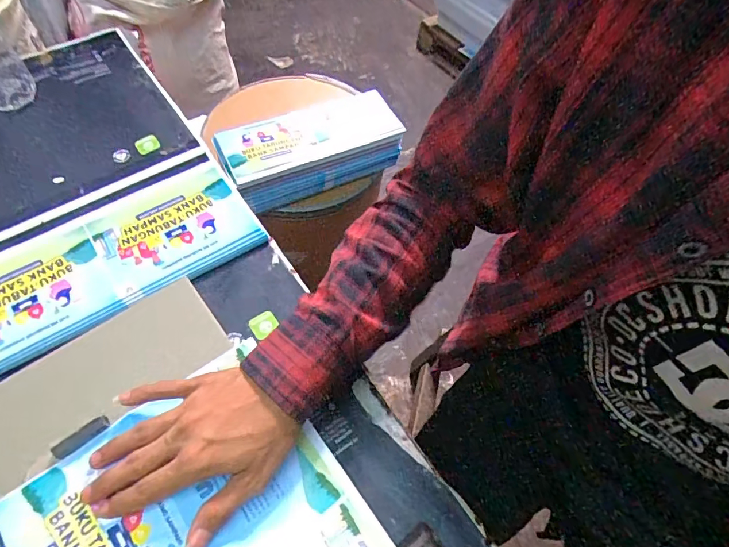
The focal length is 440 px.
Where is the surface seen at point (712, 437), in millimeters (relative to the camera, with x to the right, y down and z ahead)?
(240, 114, 322)

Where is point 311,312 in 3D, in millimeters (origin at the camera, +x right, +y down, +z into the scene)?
(-42, 30, 334)

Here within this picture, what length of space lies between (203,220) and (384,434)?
0.931ft

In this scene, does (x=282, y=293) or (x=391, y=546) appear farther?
(x=282, y=293)

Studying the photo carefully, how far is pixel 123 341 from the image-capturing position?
1.258 feet

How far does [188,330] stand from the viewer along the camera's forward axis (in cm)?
40.3

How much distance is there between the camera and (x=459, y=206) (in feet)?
1.21

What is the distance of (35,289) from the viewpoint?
15.88 inches

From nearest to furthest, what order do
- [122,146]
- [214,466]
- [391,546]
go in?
[214,466]
[391,546]
[122,146]

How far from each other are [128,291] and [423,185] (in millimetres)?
294

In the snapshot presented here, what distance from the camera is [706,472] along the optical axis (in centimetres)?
34.2

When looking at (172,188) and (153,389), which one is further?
(172,188)

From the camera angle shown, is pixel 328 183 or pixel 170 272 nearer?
pixel 170 272

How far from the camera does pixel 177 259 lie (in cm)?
43.2

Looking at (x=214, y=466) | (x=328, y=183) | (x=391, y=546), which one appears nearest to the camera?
(x=214, y=466)

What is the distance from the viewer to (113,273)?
1.376 feet

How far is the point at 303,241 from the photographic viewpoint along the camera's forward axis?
84.2 centimetres

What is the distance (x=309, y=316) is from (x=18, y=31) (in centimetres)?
83.1

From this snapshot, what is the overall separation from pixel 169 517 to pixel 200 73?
48.81 inches

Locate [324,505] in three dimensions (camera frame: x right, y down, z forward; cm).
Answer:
(-3.2, 17.6, 33.2)

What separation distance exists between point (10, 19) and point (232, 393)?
33.07 inches

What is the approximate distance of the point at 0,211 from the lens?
453 mm

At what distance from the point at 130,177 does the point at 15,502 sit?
0.33 meters
